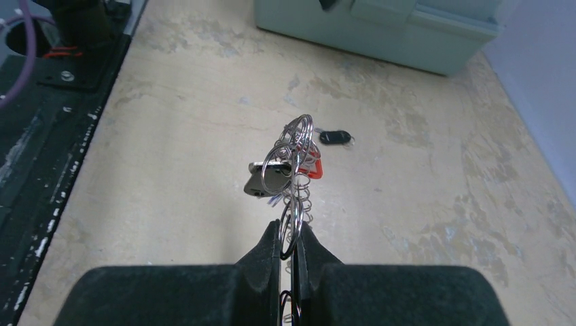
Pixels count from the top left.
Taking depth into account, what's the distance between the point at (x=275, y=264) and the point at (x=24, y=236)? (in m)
0.330
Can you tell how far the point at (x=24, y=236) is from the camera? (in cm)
28.7
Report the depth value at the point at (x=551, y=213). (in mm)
447
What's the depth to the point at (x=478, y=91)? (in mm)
581
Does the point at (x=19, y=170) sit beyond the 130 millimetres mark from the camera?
yep
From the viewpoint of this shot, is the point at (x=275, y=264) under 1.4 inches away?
nope
